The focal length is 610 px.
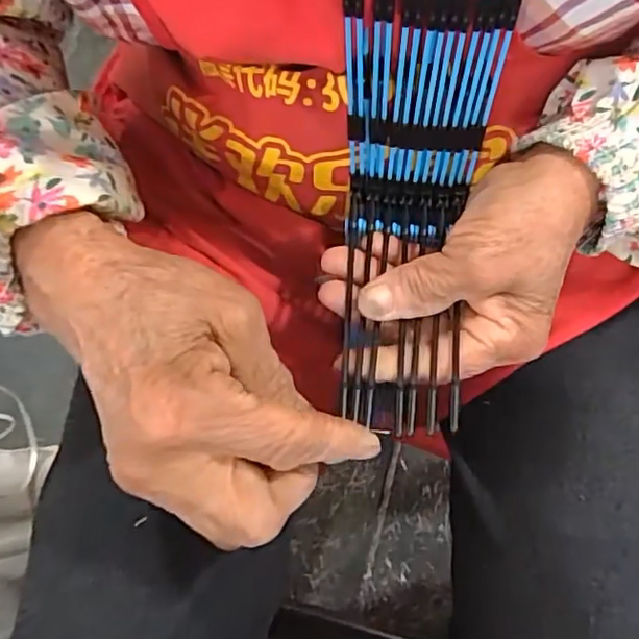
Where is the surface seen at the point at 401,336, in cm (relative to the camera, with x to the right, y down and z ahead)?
(3.7, 0.6, 26.1)

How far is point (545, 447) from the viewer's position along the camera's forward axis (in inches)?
11.87

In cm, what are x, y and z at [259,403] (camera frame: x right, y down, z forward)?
(-1.8, 2.7, 21.0)

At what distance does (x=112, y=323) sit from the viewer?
0.718 feet

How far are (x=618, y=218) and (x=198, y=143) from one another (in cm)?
22.1

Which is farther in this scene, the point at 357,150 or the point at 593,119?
the point at 357,150

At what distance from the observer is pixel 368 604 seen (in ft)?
2.850

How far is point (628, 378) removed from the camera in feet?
0.968

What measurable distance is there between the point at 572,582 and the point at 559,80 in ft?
0.773

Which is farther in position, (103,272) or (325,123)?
(325,123)

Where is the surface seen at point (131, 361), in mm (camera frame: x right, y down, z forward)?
(-58, 12, 209)

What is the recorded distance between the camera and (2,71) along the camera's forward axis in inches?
10.86

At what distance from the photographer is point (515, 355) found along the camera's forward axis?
24.9 centimetres

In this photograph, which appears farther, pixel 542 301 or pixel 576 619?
pixel 576 619

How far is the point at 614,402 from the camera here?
0.963 feet

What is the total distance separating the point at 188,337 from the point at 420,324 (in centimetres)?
10.1

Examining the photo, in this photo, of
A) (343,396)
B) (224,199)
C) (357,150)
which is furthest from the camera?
(224,199)

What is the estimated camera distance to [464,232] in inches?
9.48

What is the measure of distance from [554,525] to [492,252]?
5.76 inches

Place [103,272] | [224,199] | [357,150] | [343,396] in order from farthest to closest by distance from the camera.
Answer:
[224,199] → [357,150] → [343,396] → [103,272]

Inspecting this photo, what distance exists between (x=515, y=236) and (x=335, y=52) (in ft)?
0.346

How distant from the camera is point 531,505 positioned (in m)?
0.302
